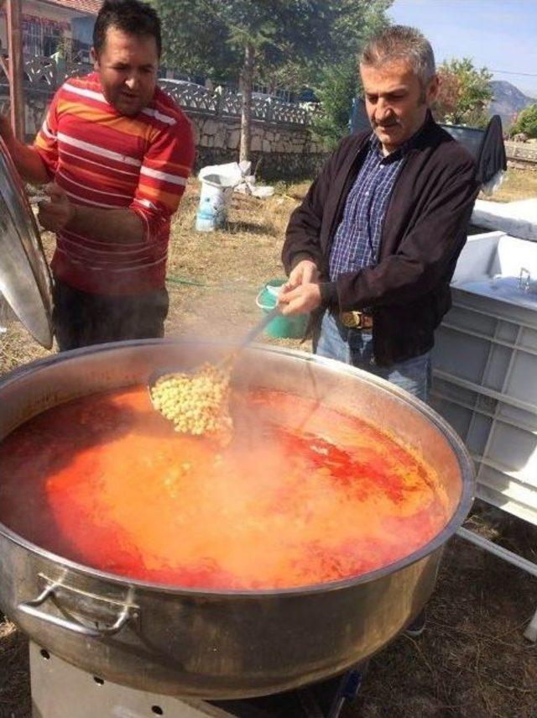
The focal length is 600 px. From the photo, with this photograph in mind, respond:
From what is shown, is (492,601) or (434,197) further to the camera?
(492,601)

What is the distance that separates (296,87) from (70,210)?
33.1 metres

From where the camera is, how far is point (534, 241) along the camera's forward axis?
3.50m

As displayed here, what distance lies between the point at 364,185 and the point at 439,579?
1.90m

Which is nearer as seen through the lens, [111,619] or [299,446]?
[111,619]

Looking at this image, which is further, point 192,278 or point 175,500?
point 192,278

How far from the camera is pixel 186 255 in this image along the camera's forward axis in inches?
290

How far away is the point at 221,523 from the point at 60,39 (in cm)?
2383

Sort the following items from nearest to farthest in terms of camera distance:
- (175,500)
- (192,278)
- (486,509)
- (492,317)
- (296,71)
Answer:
(175,500)
(492,317)
(486,509)
(192,278)
(296,71)

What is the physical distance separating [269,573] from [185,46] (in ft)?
53.9

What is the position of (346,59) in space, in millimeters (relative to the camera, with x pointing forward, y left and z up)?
(17234, -2245, 8572)

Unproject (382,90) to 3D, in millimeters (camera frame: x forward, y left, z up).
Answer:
(2006, -379, 894)

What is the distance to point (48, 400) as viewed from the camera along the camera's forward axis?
1.95 meters

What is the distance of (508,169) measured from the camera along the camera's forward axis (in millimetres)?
20375

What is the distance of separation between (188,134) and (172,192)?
0.24 metres

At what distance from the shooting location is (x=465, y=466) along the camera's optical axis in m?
1.52

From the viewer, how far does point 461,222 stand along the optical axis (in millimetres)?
2053

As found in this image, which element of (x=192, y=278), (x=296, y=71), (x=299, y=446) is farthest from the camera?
(x=296, y=71)

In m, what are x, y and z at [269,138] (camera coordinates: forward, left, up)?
(15.05, -0.03, 5.52)

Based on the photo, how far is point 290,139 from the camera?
52.1 feet

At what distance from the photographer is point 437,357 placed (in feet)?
8.90

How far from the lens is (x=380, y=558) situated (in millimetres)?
1519

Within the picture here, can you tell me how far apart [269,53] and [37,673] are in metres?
15.5
